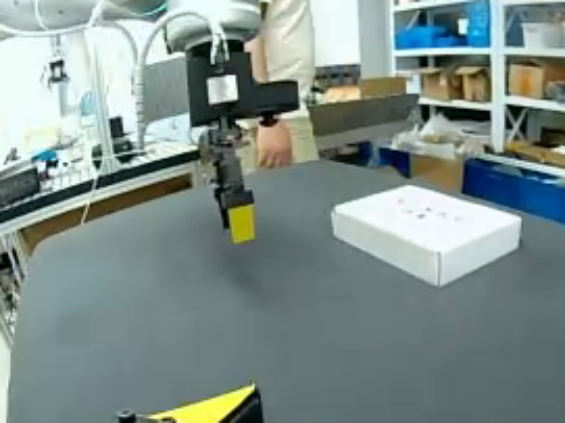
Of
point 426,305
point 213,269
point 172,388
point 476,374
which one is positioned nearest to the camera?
point 476,374

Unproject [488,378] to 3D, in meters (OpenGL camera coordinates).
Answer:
(0.145, -0.123, -0.277)

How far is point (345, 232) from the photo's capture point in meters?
0.566

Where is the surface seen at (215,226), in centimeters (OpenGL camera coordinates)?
(-10.9, -2.2, -70.6)

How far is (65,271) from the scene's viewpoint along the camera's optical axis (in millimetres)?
623

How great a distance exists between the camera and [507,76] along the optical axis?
2.677 metres

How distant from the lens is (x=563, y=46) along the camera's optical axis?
2241 mm

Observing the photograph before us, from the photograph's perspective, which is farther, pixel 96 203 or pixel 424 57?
pixel 424 57

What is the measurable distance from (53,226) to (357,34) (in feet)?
10.198

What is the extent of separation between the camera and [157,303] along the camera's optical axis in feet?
1.584

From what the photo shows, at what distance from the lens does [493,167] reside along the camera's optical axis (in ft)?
8.607

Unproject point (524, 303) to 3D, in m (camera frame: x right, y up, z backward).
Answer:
(0.221, -0.086, -0.356)

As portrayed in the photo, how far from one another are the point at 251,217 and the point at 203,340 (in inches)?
4.80

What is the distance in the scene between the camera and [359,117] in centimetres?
245.3

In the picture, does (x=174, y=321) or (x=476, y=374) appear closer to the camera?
(x=476, y=374)

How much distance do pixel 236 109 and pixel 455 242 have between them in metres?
0.258

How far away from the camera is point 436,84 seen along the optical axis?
3297 mm

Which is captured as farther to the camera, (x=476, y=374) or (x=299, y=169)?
(x=299, y=169)

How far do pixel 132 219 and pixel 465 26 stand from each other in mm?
2980

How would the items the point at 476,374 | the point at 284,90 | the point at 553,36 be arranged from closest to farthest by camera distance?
1. the point at 476,374
2. the point at 284,90
3. the point at 553,36

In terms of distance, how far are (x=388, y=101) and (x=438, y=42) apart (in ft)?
4.146

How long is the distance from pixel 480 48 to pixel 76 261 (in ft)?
9.869

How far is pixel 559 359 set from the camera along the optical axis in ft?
0.894
